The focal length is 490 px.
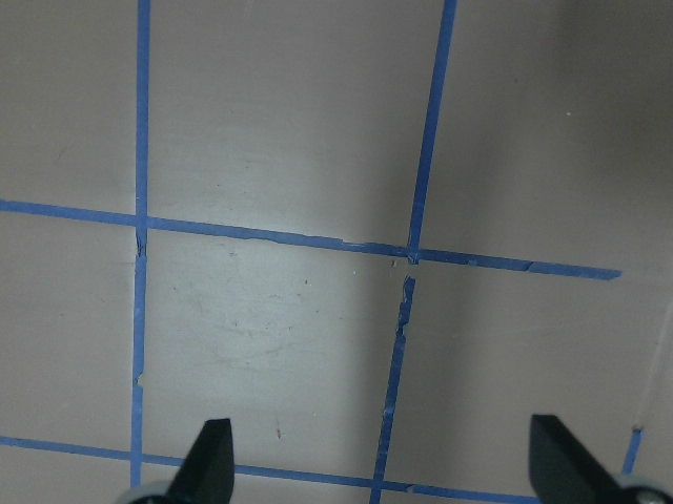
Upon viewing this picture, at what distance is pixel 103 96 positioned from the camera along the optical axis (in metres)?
0.403

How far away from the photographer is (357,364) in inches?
17.98

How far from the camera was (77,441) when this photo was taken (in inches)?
19.00

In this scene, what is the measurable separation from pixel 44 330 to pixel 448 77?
1.400 ft

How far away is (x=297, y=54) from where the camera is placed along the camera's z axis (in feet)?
1.288

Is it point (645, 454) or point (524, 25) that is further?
point (645, 454)

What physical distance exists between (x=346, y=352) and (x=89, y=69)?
32.6cm

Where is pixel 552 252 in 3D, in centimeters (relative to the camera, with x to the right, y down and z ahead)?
(18.7, -0.1, 42.8)

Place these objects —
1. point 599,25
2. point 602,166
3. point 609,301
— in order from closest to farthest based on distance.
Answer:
point 599,25 < point 602,166 < point 609,301

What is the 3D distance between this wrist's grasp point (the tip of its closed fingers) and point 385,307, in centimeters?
28.4

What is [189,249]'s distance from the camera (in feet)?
1.422

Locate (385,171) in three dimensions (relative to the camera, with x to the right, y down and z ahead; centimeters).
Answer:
(3.9, -7.0, 41.4)

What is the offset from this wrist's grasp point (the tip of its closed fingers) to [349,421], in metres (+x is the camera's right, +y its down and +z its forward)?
(-0.002, 0.105, 0.311)

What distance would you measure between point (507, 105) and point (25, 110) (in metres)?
0.400

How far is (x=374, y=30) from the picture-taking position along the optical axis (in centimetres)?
38.7

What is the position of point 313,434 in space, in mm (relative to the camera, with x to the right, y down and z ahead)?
(-25, 176, 475)

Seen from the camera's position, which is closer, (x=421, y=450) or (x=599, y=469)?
(x=599, y=469)

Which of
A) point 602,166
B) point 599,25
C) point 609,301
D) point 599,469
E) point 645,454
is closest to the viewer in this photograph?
point 599,469

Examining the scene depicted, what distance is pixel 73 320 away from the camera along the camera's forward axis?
452 millimetres

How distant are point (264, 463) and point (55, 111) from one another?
0.374m

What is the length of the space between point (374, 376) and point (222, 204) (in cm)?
21.1

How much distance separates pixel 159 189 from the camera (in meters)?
0.421

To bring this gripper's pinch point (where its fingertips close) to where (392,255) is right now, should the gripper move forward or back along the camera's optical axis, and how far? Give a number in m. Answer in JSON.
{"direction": "forward", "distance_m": 0.271}

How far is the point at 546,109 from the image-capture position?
0.399 metres

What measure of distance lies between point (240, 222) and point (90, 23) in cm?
19.7

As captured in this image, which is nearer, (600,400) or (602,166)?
(602,166)

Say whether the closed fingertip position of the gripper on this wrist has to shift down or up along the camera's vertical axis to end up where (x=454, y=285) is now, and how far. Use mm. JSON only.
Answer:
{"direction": "up", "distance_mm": 30}
